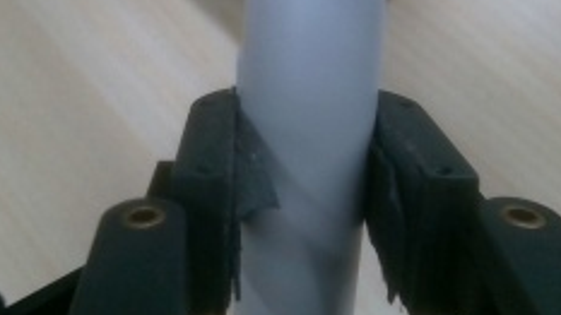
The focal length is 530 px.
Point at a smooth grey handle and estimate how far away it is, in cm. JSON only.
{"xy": [309, 49], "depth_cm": 8.6}
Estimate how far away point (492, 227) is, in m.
0.067
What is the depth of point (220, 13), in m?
0.250
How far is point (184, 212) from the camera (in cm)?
7.0
